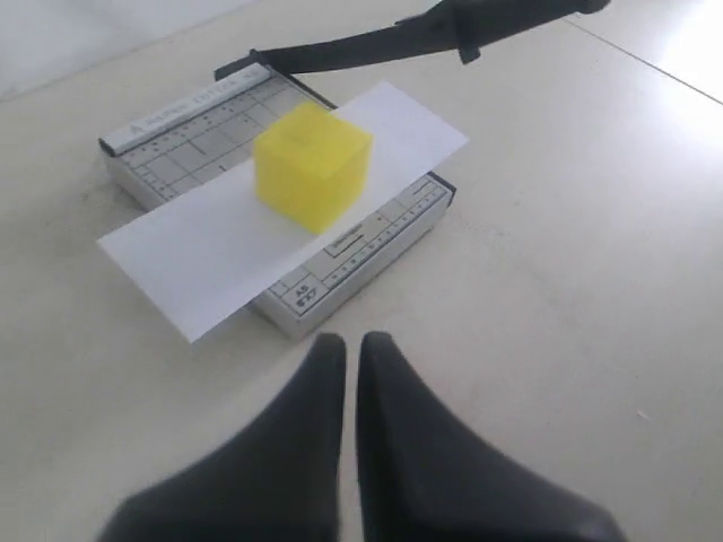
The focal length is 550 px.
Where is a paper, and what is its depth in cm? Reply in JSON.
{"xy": [182, 265], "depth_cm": 38.6}
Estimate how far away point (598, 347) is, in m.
0.42
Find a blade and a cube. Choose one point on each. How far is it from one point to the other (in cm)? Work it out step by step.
Blade: pixel (452, 27), depth ≈ 38.7 cm
Cube: pixel (313, 164), depth ≈ 37.6 cm
Offset across the image ≈ 13.5 cm
Depth offset = 38.7 - 37.6 = 1.1 cm
Total distance = √(offset across the image² + depth offset²) = √(13.5² + 1.1²) = 13.5 cm
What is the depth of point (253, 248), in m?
0.40
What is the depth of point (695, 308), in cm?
46.0
